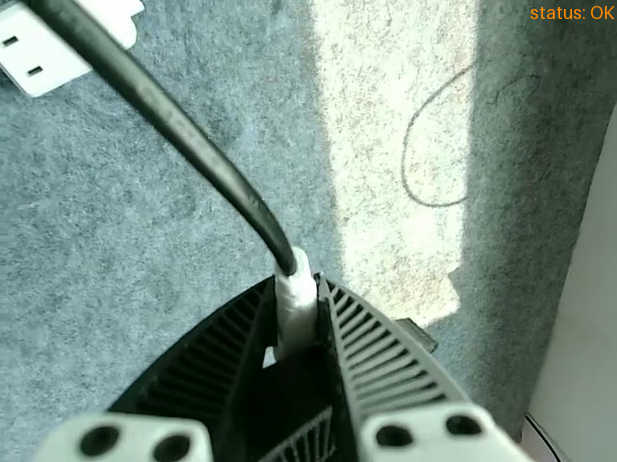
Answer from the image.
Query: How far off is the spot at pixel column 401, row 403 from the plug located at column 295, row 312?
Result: Around 1.7 inches.
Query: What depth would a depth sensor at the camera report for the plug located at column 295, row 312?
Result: Around 4.6 inches.
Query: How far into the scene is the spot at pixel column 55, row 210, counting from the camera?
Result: Around 8.8 inches.
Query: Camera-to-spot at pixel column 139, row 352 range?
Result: Around 11.5 inches.
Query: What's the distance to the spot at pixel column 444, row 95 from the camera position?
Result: Around 11.2 inches.
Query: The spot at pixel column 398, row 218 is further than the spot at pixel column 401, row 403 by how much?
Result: Around 9.6 inches.
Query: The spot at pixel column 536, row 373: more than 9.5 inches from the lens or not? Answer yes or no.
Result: Yes.
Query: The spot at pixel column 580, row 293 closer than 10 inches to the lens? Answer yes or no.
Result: No.
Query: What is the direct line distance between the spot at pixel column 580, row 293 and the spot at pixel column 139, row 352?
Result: Around 17.6 inches.
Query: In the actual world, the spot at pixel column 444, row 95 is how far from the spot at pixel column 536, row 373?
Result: Around 18.6 inches.
